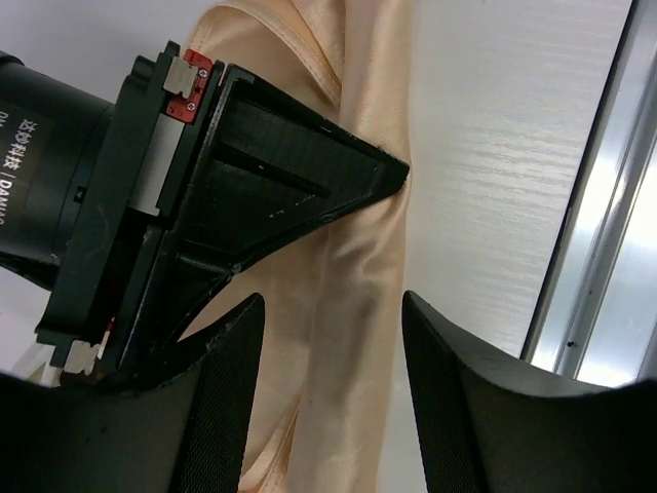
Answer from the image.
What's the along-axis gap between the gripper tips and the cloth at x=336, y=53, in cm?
10.7
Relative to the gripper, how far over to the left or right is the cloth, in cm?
0.3 to the right
